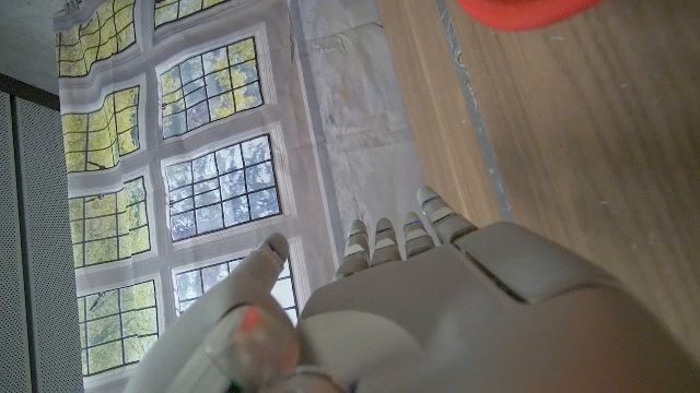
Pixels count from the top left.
Which is the far one, the spot at pixel 627,100 or the spot at pixel 171,304? Reply in plain English.

As for the spot at pixel 627,100 and the spot at pixel 171,304, the farther away is the spot at pixel 171,304.

Which is the far one, the spot at pixel 147,173 or the spot at pixel 413,90? Reply in plain English.

As for the spot at pixel 147,173 and the spot at pixel 413,90, the farther away is the spot at pixel 147,173.

Estimate, in the real 3D scene, the distance from the spot at pixel 171,304 to the spot at pixel 627,100. [centimeters] Roughly is fine. Reply in plain English.

The spot at pixel 171,304 and the spot at pixel 627,100 sit about 70cm from each other.

camera to the spot at pixel 235,222 distance pls
[centimeters] Roughly is fine. Reply in plain English.

The spot at pixel 235,222 lies at roughly 52cm from the camera.

